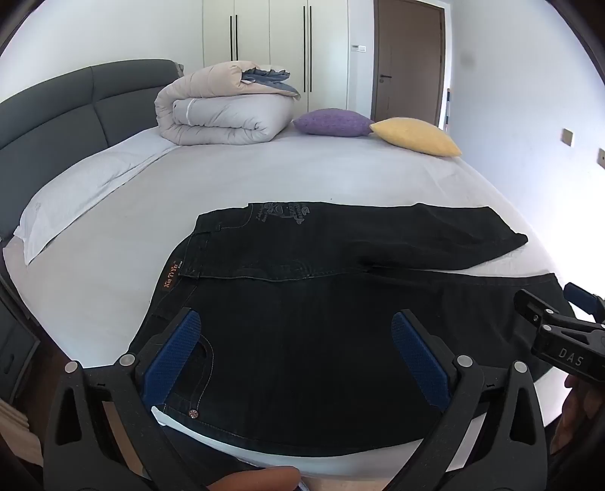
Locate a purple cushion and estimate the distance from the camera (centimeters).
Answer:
(333,123), 98.1 centimeters

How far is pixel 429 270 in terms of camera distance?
343 millimetres

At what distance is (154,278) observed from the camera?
35.0 cm

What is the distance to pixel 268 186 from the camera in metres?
0.602

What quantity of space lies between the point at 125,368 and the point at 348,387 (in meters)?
0.214

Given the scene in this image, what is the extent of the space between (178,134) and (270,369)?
1162mm

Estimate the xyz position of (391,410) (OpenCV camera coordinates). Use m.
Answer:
(0.096, 0.173, 0.181)

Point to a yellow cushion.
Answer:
(416, 136)

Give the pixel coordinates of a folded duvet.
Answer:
(223, 110)

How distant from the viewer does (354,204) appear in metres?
0.531

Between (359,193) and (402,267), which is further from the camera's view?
(359,193)

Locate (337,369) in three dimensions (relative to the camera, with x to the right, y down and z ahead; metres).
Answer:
(0.042, 0.138, 0.227)

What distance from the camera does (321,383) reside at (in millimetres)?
214

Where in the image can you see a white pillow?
[79, 196]

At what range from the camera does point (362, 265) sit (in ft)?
1.170

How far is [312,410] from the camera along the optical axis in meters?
0.187

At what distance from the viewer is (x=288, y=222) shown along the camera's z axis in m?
0.449

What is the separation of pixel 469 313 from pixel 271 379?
0.966ft

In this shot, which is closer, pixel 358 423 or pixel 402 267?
pixel 358 423

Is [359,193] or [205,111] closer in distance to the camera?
[359,193]

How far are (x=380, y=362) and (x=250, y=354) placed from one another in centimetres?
14.9
